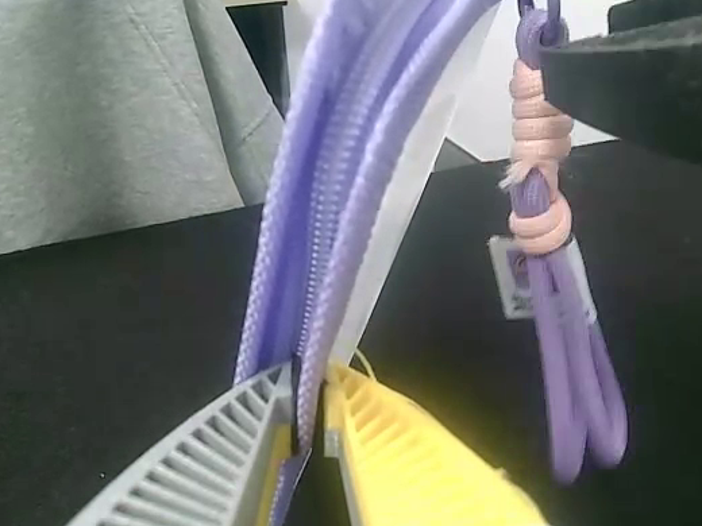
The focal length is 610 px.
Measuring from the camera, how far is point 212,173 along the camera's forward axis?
1.712ft

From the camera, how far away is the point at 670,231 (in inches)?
16.52

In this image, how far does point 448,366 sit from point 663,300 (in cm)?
14.0

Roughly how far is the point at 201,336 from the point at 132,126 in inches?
7.99

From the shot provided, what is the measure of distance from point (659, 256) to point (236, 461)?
36.7cm

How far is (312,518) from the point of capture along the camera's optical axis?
0.804 ft

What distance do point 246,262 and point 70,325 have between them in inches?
4.41

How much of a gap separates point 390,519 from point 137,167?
448mm

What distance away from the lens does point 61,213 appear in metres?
0.469

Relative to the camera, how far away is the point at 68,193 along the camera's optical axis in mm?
467

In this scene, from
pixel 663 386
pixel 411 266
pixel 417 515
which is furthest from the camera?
pixel 411 266

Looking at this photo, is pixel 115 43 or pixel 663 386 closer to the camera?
pixel 663 386

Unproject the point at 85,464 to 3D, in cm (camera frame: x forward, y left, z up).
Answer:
(27.5, 11.8, -9.0)

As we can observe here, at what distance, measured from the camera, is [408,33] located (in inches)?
4.74

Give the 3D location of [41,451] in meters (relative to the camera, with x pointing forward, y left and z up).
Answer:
(0.283, 0.141, -0.086)

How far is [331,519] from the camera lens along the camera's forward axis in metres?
0.245

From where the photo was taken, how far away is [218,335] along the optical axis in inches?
13.71

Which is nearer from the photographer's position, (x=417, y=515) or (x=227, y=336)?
(x=417, y=515)

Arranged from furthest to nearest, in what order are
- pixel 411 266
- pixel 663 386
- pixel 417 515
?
pixel 411 266, pixel 663 386, pixel 417 515

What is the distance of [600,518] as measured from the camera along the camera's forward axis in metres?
0.241

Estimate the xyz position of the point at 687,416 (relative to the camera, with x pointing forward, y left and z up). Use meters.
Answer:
(0.281, -0.155, -0.071)

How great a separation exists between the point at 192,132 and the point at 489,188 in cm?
24.0

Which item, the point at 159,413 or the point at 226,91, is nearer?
the point at 159,413
